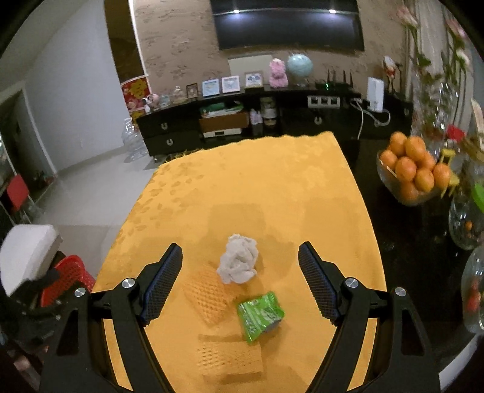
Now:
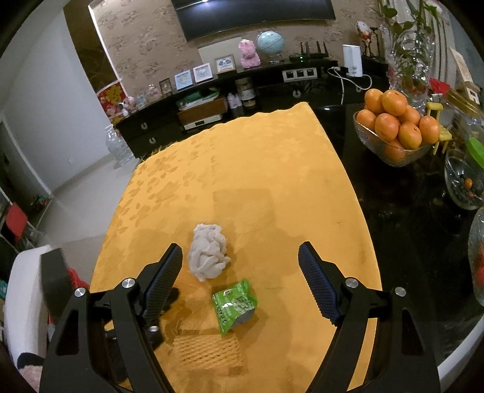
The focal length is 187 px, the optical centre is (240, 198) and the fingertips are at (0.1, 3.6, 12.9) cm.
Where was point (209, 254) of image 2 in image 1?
[237, 264]
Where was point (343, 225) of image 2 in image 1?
[359, 252]
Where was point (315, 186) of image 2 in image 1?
[336, 215]
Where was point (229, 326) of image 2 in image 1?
[258, 334]
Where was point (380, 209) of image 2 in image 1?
[384, 242]
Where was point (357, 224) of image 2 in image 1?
[370, 252]
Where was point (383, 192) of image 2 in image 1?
[392, 227]
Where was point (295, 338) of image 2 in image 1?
[311, 350]
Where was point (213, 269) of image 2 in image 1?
[240, 279]
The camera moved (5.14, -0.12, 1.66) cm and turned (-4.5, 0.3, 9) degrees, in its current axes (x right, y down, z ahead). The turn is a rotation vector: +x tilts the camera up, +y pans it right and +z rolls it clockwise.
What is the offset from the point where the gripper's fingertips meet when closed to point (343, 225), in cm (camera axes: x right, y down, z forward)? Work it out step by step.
Match in image 1: (359, 252)
Lens distortion: too large to triangulate
Depth: about 22.4 cm
Right of the camera: about 13.9 cm
Down from the camera: about 3.6 cm
Offset = (right, down, depth) - fingertips = (13.9, 3.6, 22.4) - (0.1, 3.6, 12.9) = (13.8, 0.0, 9.5) cm
Between the fingers? no
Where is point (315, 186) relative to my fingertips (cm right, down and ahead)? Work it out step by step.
Match in image 1: (336, 215)
Lens distortion: too large to triangulate
Depth: about 28.7 cm
Right of the camera: about 12.2 cm
Down from the camera: about -2.0 cm
Offset = (right, down, depth) - fingertips = (12.2, -2.0, 28.7) - (0.1, 3.6, 12.9) = (12.1, -5.6, 15.8) cm
Between the fingers? no
